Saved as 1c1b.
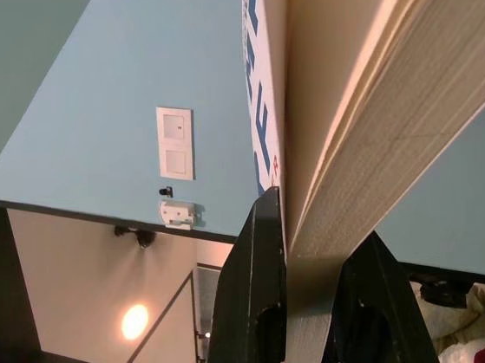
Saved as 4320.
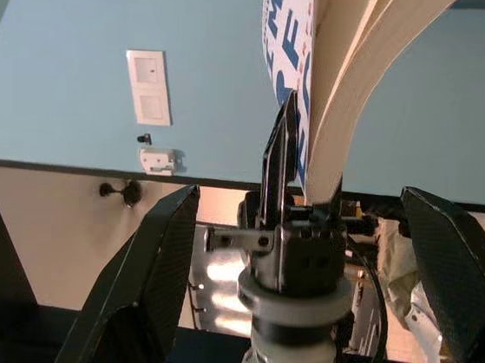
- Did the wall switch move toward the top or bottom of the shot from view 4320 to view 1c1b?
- Bottom
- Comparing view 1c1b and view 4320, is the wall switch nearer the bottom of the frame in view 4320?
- No
